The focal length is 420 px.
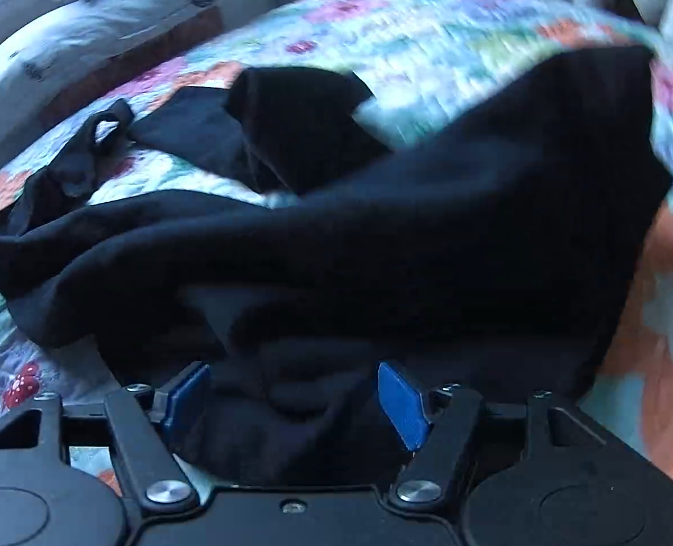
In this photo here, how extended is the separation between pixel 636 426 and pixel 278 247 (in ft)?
0.668

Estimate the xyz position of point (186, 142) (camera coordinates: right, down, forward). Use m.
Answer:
(-0.152, -0.135, 0.401)

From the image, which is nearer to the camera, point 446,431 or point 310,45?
point 446,431

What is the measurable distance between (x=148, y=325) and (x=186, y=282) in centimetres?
4.2

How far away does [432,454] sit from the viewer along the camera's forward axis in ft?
0.221

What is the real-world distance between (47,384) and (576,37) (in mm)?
743

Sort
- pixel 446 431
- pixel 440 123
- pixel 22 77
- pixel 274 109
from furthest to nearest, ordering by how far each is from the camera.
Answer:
pixel 22 77
pixel 440 123
pixel 274 109
pixel 446 431

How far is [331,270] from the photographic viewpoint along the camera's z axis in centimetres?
18.0

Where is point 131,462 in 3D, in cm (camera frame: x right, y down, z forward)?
(-3.4, 3.2, 6.0)

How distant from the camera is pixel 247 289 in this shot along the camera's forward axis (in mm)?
190

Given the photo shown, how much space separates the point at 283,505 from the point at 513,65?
0.521 metres

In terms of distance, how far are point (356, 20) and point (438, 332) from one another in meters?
0.599

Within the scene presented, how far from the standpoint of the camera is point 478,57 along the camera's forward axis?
1.502 ft

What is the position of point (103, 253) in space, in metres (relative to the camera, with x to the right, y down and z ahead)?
(-0.119, -0.010, 0.194)

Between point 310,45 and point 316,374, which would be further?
point 310,45

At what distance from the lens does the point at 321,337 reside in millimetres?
193

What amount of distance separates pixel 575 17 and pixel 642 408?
0.665m

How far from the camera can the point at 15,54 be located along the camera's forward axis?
50.6 cm

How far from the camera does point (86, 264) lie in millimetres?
197

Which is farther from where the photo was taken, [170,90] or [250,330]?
[170,90]

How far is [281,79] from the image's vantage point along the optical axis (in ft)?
0.821

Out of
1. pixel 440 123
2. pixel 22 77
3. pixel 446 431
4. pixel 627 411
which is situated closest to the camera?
pixel 446 431

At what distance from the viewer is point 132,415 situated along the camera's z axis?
0.076 meters
